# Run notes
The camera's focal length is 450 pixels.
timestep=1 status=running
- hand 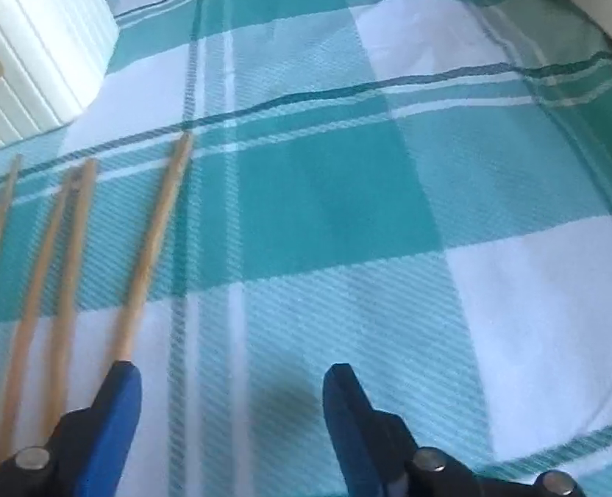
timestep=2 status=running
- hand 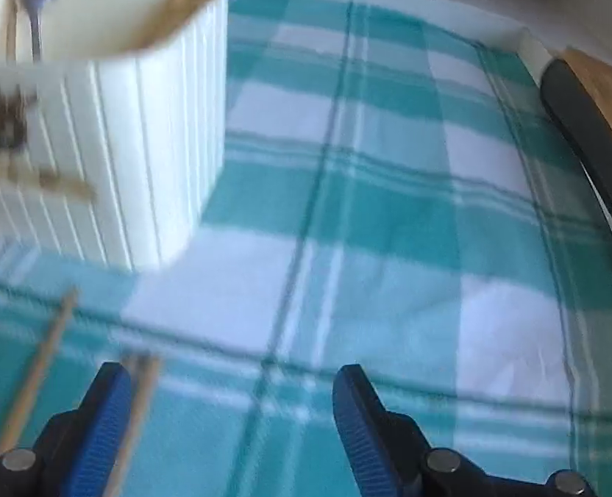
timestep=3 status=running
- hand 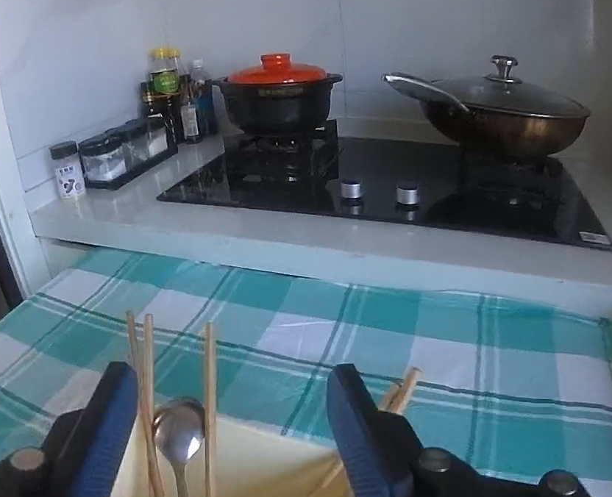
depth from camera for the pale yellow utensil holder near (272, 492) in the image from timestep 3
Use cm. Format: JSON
{"estimate_cm": 25.0}
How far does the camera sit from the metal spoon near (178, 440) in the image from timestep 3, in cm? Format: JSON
{"estimate_cm": 25.2}
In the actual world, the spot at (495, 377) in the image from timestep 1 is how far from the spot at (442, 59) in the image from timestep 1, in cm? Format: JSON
{"estimate_cm": 16.3}
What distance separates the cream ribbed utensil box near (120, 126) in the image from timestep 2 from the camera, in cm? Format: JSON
{"estimate_cm": 16.3}
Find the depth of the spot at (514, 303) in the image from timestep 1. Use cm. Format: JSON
{"estimate_cm": 14.2}
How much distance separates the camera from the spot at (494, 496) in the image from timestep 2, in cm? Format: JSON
{"estimate_cm": 6.7}
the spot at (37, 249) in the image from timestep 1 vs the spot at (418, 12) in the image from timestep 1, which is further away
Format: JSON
{"estimate": "spot at (418, 12) in the image from timestep 1"}
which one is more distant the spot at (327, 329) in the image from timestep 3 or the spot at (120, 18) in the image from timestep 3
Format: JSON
{"estimate": "spot at (120, 18) in the image from timestep 3"}
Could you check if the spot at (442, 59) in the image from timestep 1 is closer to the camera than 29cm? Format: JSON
{"estimate": true}
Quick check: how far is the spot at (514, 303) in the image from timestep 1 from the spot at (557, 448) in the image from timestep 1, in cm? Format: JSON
{"estimate_cm": 5.1}
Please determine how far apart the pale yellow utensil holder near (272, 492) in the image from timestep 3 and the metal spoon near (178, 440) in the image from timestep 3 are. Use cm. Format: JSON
{"estimate_cm": 6.7}
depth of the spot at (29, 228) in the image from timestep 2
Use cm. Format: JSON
{"estimate_cm": 21.6}
